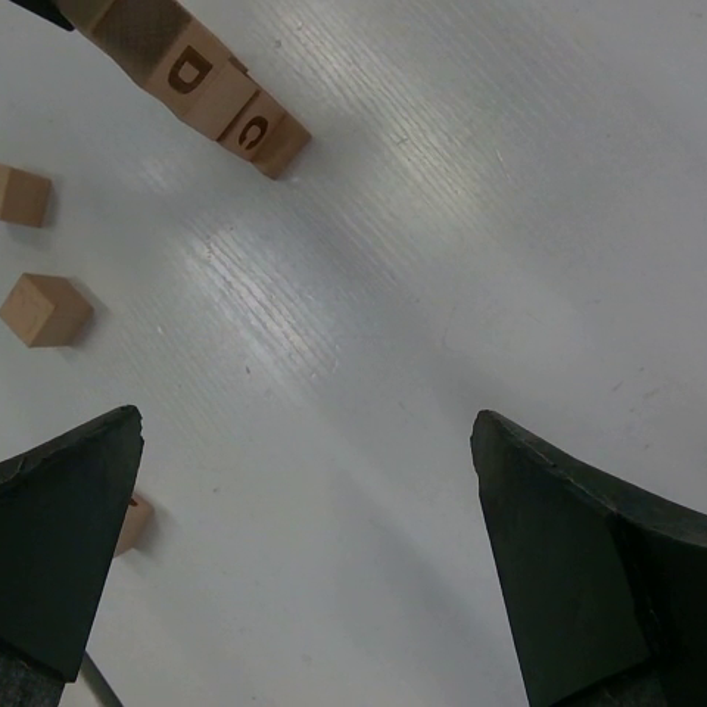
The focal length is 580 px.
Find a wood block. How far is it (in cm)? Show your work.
Position in the image: (139, 516)
Edges: (127, 549), (144, 499)
Size in the image = √((144 − 127)² + (549 − 499)²) = 53 px
Actual size ≈ 2.9 cm
Distance from the camera = focal length × actual size ÷ size in the image = 580 × 2.9 ÷ 53 = 31.7 cm
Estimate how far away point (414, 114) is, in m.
0.28
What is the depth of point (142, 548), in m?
0.33
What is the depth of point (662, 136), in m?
0.24
